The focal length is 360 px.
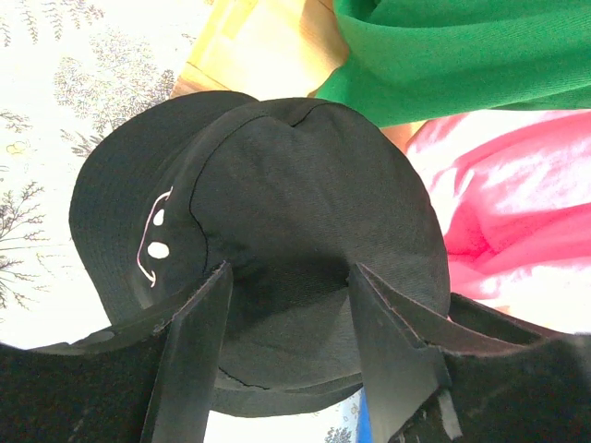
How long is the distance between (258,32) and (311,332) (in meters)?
0.369

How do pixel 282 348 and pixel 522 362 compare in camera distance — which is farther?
pixel 282 348

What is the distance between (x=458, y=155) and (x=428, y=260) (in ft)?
0.956

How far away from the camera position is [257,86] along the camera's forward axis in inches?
15.65

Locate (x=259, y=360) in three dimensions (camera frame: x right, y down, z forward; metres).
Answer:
(-0.016, 0.055, 0.148)

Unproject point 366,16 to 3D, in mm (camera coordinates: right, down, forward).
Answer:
(75, -231, 390)

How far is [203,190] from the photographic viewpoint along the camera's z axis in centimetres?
14.6

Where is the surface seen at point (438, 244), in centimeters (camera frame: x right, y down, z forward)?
(7.3, 0.9, 18.7)

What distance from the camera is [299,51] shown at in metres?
0.431

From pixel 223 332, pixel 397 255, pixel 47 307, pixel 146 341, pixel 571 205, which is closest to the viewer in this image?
pixel 146 341

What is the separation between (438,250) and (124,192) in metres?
0.165

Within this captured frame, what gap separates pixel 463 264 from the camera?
447mm

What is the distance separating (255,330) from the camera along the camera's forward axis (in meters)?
0.147

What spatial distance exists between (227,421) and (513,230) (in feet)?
1.244

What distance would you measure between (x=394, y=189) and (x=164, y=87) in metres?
0.277

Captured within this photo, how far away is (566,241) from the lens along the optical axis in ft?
1.171

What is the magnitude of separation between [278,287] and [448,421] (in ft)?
0.307

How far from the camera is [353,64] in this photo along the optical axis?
17.72 inches

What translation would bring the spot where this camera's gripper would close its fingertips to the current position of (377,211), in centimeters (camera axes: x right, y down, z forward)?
(4.0, -2.5, 1.4)

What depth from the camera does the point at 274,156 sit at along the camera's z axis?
0.501ft

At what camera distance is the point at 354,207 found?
0.158 metres

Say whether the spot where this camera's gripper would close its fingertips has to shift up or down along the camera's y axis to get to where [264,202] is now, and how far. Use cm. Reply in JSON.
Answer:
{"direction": "up", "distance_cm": 2.8}

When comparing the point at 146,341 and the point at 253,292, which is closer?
the point at 146,341

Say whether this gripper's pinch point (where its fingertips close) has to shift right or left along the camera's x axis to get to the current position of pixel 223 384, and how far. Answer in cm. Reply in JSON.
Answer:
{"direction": "left", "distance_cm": 2.8}

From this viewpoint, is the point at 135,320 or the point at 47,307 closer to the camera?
the point at 135,320

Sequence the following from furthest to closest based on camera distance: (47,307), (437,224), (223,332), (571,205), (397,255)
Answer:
(571,205)
(47,307)
(437,224)
(397,255)
(223,332)

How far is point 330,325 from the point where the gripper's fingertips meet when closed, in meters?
0.029
